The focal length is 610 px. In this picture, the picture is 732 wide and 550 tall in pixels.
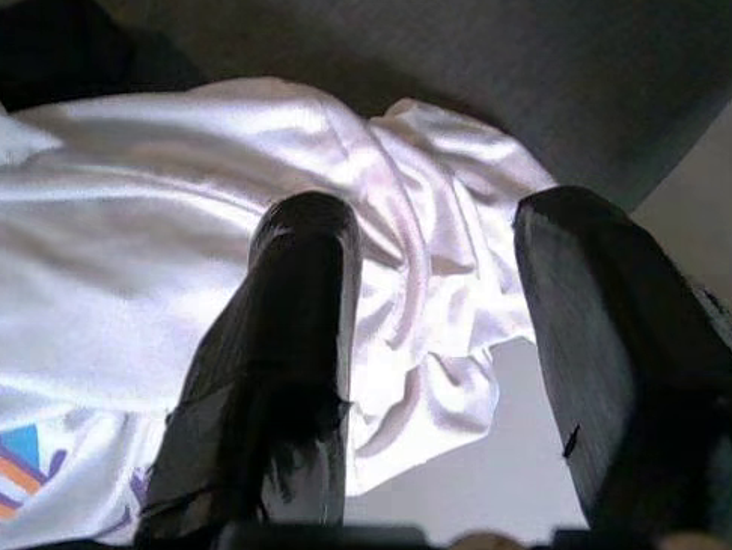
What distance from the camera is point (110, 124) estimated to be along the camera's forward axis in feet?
0.669

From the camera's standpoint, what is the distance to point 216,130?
8.30 inches

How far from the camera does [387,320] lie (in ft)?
0.688

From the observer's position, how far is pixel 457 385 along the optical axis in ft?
0.773

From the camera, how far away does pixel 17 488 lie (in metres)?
0.175

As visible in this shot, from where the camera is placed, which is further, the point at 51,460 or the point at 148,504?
the point at 51,460

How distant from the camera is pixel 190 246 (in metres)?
0.183

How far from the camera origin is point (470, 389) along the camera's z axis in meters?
0.240

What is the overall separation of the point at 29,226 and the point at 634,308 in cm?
17.0

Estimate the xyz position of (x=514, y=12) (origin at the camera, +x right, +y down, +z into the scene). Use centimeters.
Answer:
(6.8, -12.0, 27.7)

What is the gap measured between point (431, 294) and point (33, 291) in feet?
0.422

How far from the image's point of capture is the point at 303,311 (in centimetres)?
6.6

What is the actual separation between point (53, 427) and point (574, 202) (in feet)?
0.513

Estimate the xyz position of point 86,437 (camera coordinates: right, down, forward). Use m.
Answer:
(-0.082, 0.048, 0.180)

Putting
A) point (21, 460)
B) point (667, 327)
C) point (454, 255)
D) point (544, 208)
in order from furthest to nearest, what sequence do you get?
point (454, 255) → point (21, 460) → point (544, 208) → point (667, 327)

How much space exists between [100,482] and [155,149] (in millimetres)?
107

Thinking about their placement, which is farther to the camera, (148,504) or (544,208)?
(544,208)

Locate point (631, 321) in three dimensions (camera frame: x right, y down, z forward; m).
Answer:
(0.028, 0.005, 0.067)

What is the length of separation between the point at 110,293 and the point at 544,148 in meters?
0.177

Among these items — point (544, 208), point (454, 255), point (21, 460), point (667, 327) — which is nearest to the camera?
point (667, 327)

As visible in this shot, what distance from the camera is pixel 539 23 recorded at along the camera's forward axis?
10.79 inches

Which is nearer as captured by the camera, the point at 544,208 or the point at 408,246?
the point at 544,208

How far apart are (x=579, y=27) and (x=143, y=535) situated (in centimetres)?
27.4
